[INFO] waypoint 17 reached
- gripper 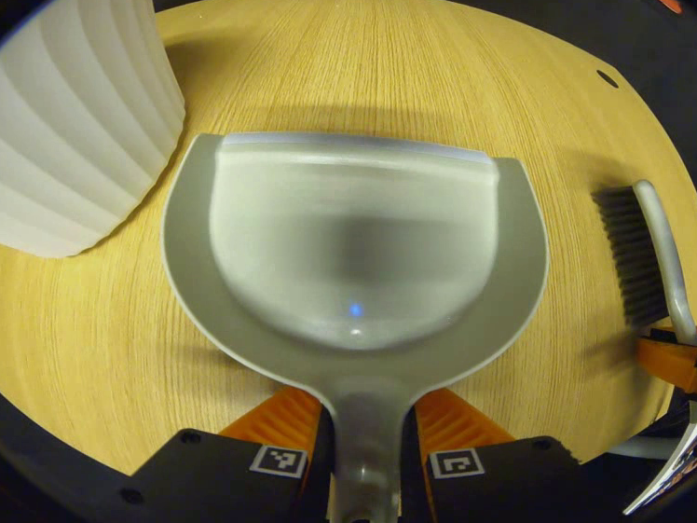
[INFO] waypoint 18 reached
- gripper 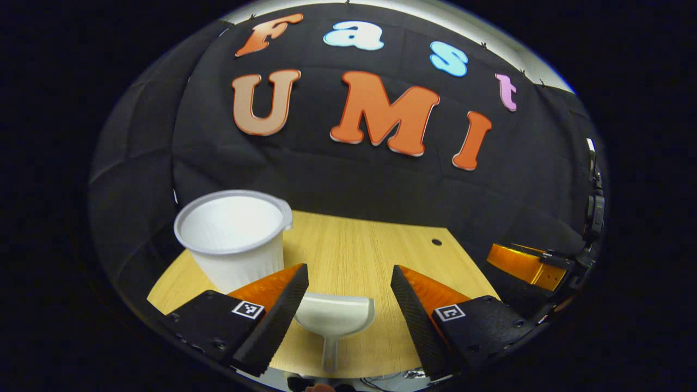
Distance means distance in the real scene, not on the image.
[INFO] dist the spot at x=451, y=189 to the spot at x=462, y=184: 3.9 cm.
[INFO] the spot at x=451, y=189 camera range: 46.3 cm.
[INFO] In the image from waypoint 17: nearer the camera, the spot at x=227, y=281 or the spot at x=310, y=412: The spot at x=310, y=412.
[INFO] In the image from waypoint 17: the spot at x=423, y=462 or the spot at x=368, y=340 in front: The spot at x=423, y=462.
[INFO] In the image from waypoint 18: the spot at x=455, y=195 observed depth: 46.6 cm.
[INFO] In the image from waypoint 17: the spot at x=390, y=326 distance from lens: 14.0 cm.
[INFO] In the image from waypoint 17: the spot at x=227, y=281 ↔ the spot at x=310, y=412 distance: 8.3 cm.
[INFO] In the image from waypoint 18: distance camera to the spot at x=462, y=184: 44.6 cm.
